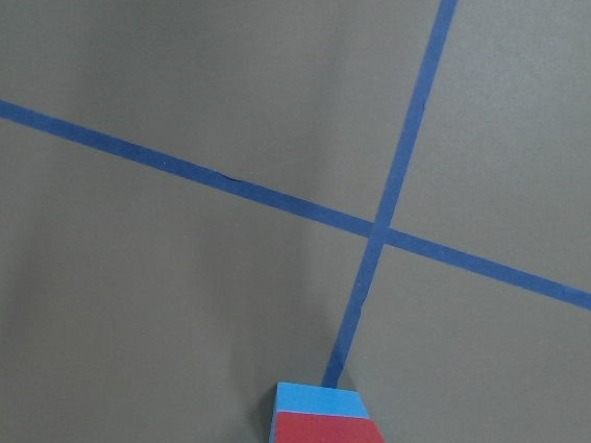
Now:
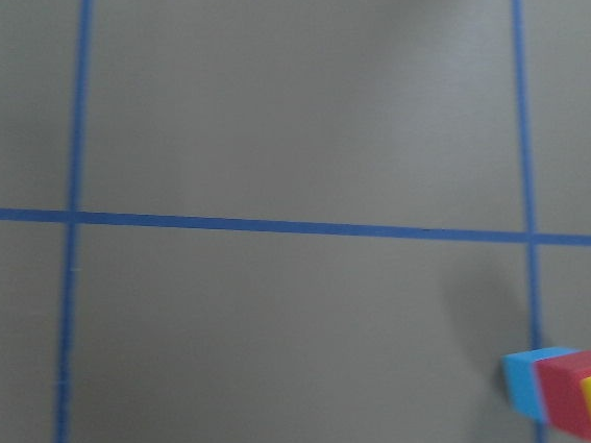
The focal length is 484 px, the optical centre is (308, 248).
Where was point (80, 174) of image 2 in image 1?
out of view
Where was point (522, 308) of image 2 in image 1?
[332, 326]
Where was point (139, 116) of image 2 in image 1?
out of view
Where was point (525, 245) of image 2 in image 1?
[367, 241]
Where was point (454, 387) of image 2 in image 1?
[199, 402]
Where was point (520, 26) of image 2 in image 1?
out of view
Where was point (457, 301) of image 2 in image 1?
[241, 289]
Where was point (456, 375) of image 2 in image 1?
[205, 387]
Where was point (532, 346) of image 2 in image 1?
[327, 382]
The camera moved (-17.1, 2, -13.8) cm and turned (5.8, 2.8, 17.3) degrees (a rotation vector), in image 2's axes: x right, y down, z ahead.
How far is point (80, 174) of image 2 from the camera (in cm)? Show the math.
Match in image 1: out of view, so can't triangulate
Depth ≈ 41.1 cm
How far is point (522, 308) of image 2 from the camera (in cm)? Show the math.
Match in image 1: (332, 326)
Lens distortion: small
With the camera's turn undone = (332, 326) rotated by (-5.8, -2.8, -17.3) degrees = (339, 369)
Shift in x = 339 - 522 = -183 px
Pixels from centre = 339 - 308 = 31 px
Depth = (focal length * move right - pixels from centre * move ahead) / shift = (484 * (-17.1) - 31 * (-13.8)) / (-183) = (-8276.4 - (-427.8)) / (-183) = -7848.6 / (-183) = 42.9 cm
